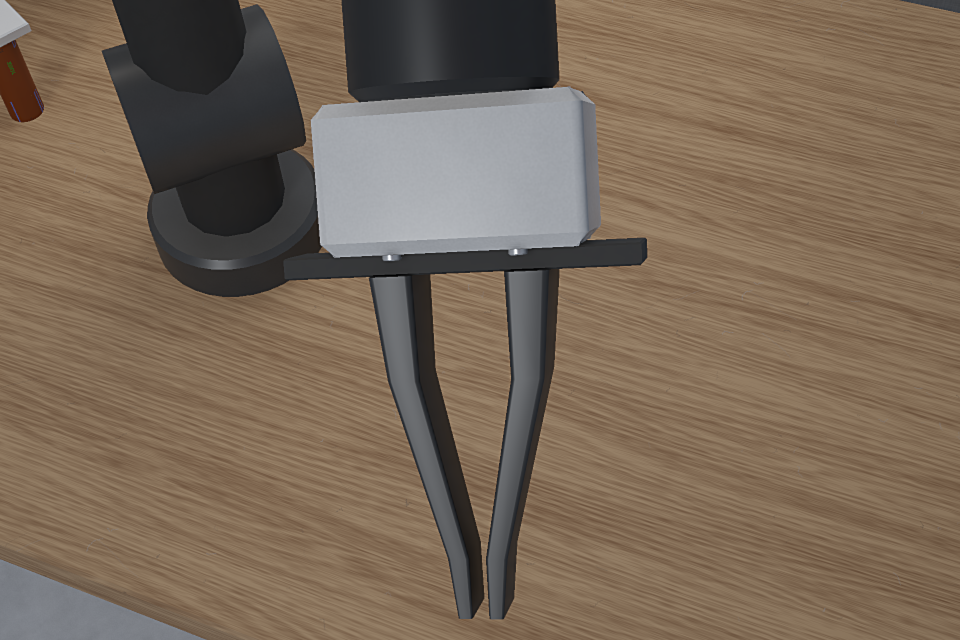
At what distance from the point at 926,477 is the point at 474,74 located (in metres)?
0.472

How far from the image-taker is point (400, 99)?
0.322 m

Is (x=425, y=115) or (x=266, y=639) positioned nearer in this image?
(x=425, y=115)

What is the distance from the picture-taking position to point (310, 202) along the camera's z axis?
2.513ft

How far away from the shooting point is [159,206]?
76.8 centimetres

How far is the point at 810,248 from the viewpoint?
77.7cm

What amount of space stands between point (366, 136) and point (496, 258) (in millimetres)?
46

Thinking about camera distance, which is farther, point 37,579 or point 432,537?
point 37,579

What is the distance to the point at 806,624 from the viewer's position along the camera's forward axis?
632 millimetres

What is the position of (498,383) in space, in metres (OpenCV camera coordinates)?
(0.011, 0.037, 0.724)

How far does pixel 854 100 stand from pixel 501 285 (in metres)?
0.290

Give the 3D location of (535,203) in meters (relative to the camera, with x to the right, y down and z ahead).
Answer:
(0.014, -0.030, 0.315)

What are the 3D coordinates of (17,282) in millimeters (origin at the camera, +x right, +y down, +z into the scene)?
(-292, -24, 781)

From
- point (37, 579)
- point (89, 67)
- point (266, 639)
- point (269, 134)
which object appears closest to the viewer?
point (266, 639)

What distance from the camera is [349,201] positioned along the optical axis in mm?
325

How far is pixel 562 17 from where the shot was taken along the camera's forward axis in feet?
2.994

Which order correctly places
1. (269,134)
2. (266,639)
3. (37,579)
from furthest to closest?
(37,579), (269,134), (266,639)

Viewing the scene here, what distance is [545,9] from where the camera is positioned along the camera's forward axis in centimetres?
31.6

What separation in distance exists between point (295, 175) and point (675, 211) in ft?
0.800

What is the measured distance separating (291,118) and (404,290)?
14.95 inches

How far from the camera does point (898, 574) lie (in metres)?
0.646

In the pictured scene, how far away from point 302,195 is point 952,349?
1.318 ft
